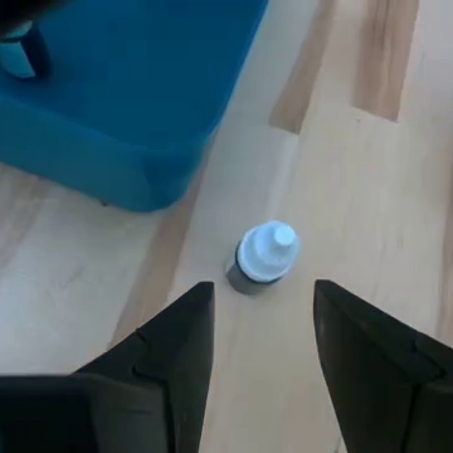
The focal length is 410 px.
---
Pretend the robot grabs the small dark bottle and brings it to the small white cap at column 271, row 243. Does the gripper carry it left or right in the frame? Right
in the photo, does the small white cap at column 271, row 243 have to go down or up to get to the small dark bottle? Up
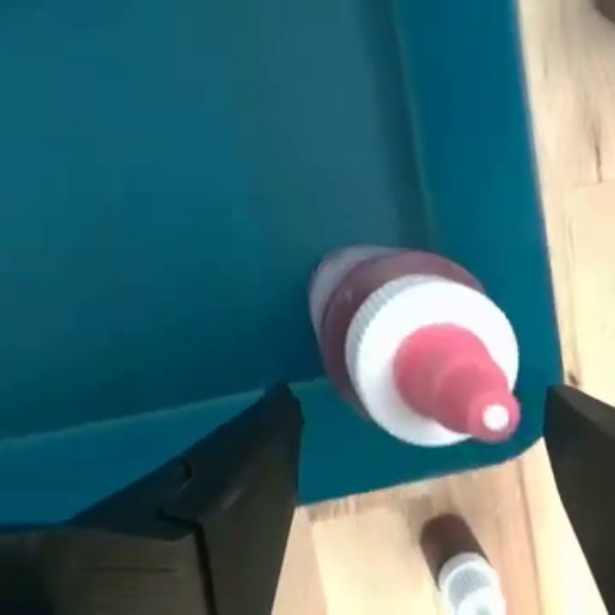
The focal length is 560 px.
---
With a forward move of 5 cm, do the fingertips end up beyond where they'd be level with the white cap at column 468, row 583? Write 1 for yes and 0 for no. 1
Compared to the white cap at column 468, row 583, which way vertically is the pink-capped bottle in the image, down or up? Up
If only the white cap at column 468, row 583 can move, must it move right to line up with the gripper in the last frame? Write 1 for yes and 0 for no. 0
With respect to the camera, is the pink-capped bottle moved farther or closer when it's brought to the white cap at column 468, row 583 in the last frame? Farther
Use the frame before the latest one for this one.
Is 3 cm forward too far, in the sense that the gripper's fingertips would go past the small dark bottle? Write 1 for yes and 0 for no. 0
